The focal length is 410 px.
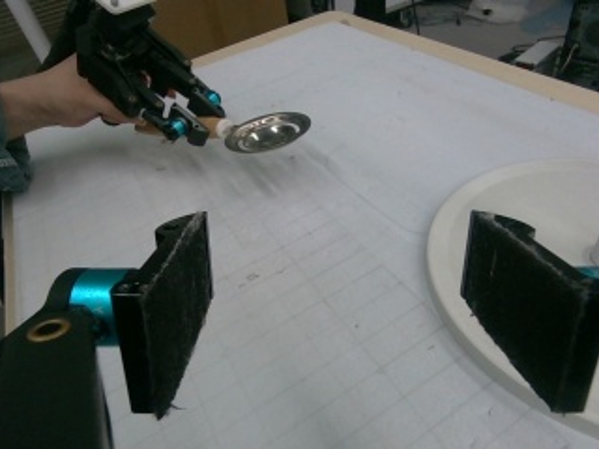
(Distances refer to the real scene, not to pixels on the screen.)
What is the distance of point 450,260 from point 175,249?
213 mm

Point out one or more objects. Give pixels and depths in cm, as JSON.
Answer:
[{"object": "separator", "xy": [266, 131], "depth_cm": 33.8}]

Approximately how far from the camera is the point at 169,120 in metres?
0.349

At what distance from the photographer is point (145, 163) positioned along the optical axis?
0.427m

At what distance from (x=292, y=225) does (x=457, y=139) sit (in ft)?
0.574

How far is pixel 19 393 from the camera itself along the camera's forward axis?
0.048 meters

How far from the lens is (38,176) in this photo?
444 mm

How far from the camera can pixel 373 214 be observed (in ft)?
1.041

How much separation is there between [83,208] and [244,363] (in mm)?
247

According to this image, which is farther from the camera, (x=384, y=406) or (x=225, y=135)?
(x=225, y=135)

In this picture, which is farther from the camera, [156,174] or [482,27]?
[482,27]

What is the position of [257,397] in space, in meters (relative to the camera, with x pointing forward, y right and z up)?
(0.225, -0.023, -0.096)

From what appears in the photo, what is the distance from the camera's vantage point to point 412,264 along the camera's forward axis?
27.5cm

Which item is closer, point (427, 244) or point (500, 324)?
point (500, 324)

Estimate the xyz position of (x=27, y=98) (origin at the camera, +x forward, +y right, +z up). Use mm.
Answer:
(375, -255, 118)

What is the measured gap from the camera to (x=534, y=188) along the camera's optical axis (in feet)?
0.960

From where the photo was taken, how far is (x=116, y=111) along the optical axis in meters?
0.364

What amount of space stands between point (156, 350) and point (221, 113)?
0.328 metres
